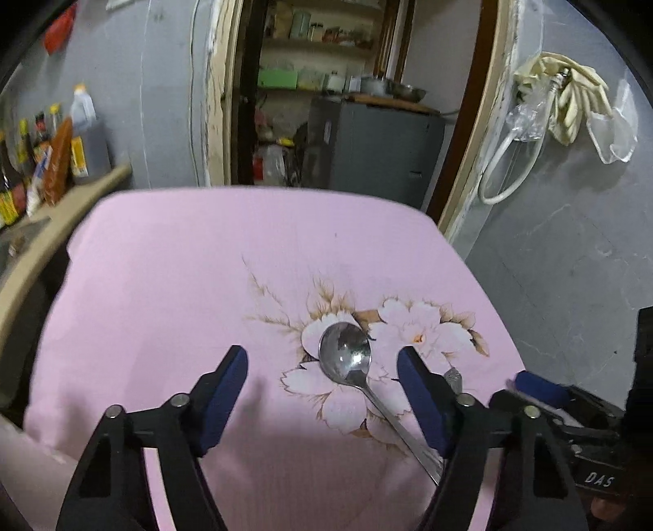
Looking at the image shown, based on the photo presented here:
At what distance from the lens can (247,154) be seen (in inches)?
46.77

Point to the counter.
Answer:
(61, 213)

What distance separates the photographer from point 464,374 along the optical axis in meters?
0.178

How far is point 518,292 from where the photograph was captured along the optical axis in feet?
1.904

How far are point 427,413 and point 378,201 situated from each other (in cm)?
31.9

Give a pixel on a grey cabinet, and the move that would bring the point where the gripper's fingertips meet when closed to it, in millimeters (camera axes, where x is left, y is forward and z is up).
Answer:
[367, 143], offset (-175, 715, 575)

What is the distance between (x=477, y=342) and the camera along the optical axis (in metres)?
0.204

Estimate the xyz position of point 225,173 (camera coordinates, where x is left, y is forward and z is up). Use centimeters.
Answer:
(23.9, 54.7, 27.6)

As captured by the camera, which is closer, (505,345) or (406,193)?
(505,345)

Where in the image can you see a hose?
[530, 177]

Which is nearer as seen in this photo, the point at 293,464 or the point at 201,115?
the point at 293,464

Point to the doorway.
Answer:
(339, 94)

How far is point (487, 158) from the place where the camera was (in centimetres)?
55.1

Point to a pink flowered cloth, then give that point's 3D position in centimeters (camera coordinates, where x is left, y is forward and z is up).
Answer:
(184, 266), at (13.4, 21.8, 1.8)

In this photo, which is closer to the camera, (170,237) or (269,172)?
(170,237)

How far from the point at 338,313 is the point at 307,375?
64 millimetres

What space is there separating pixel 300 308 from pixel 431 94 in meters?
1.303

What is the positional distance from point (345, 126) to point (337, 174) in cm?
19.9

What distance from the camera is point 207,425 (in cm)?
6.6

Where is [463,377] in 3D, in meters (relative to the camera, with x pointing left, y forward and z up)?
(-0.117, 0.176, -0.077)

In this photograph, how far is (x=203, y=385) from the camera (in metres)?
0.079

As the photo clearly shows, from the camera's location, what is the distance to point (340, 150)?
847 millimetres
